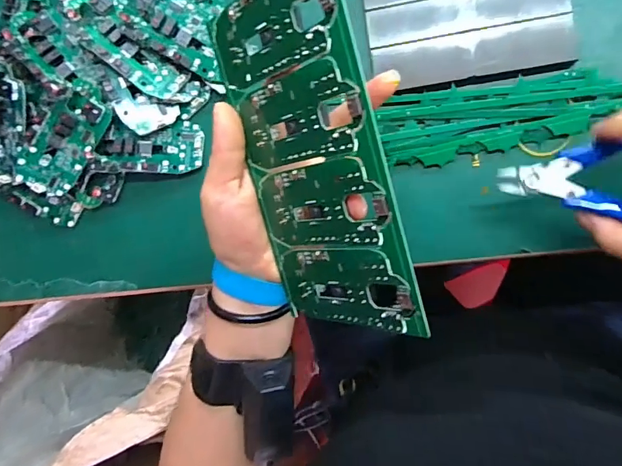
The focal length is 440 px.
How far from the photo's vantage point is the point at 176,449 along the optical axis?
1.126ft

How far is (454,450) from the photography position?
11.66 inches

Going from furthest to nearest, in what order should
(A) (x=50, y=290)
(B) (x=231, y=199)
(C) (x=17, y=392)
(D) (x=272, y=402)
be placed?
(C) (x=17, y=392), (A) (x=50, y=290), (D) (x=272, y=402), (B) (x=231, y=199)

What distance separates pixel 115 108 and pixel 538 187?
323 millimetres

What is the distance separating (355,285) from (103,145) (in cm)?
26.5

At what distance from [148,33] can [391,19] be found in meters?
0.185

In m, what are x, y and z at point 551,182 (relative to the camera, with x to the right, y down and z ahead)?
(0.154, -0.033, 0.262)

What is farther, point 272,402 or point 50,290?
point 50,290

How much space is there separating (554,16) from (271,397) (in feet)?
1.101

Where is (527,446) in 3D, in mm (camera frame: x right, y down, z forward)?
(139, 134, 274)

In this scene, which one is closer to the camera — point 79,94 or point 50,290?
point 79,94

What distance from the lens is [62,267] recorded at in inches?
16.05

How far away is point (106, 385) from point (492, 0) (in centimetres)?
81.7

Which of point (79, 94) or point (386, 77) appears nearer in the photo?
point (386, 77)

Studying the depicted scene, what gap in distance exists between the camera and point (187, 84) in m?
0.358

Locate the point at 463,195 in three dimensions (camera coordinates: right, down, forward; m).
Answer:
(0.122, -0.030, 0.333)

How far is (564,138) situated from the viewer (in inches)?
11.98

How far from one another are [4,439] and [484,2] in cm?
79.6

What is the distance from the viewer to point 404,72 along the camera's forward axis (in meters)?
0.318

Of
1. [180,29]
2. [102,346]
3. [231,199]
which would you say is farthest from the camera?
[102,346]

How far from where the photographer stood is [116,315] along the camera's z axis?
82.3 cm

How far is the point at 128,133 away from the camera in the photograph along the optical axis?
370mm

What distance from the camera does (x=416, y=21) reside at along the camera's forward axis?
1.039 ft
